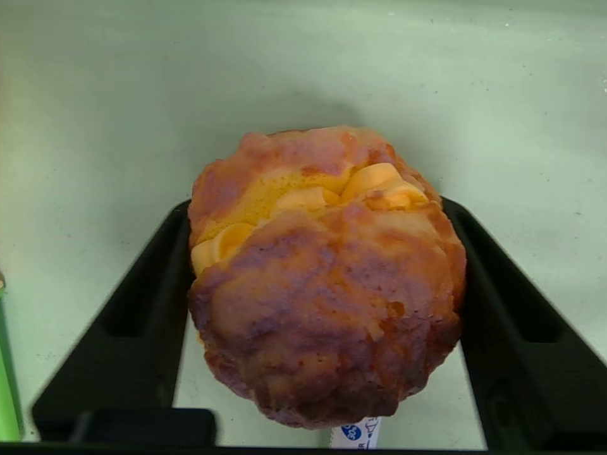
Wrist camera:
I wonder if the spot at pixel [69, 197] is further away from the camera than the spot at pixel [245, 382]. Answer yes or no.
yes
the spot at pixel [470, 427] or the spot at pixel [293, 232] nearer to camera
Should be the spot at pixel [293, 232].
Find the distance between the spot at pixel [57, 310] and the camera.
About 15.3 centimeters from the camera.
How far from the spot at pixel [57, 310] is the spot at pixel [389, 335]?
About 13.2 centimeters.
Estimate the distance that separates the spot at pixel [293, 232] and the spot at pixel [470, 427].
That's roughly 11.8 centimeters.
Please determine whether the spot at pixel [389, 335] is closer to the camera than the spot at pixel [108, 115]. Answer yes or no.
yes
